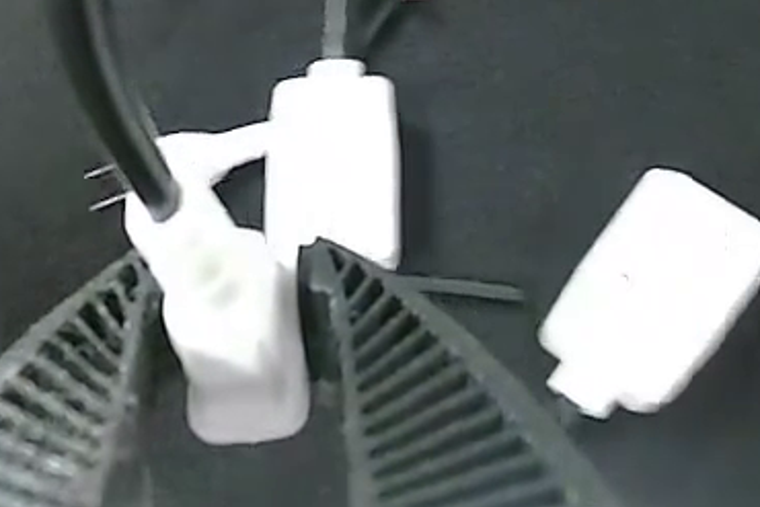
Query: From the image, estimate how long the loose white block at (x=662, y=288) really is. Give it in cm.
Result: 5.7
Query: how far is the loose white block at (x=662, y=288) from the white socket block at (x=333, y=169) in real life
Give it in cm.
Result: 7.9
